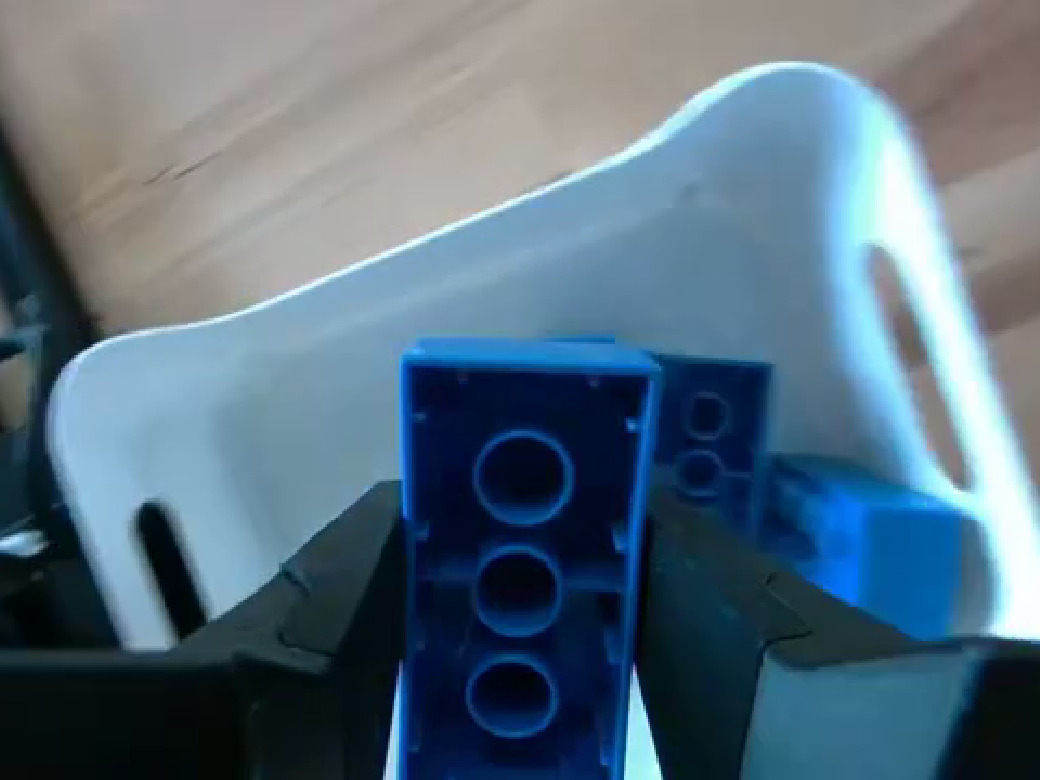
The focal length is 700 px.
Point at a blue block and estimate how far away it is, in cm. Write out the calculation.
Position in the image: (867, 534)
Edge pixels: (768, 504), (957, 580)
Size in the image = √((957 − 768)² + (580 − 504)²) = 204 px
Actual size ≈ 4.7 cm
Depth = focal length × actual size / size in the image = 700 × 4.7 / 204 = 16.1 cm
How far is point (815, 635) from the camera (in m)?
0.062
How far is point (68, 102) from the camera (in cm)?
25.0
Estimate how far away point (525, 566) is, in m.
0.094
